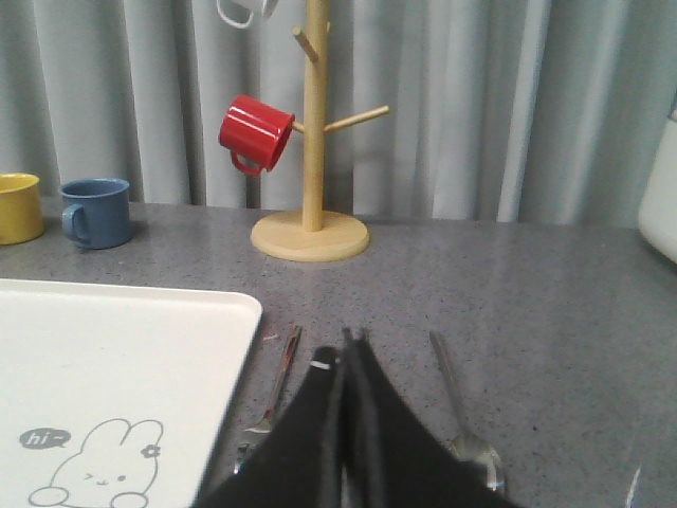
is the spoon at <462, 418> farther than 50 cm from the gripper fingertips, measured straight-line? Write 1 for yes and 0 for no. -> 0
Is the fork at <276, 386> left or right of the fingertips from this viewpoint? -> Left
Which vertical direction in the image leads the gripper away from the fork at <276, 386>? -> Up
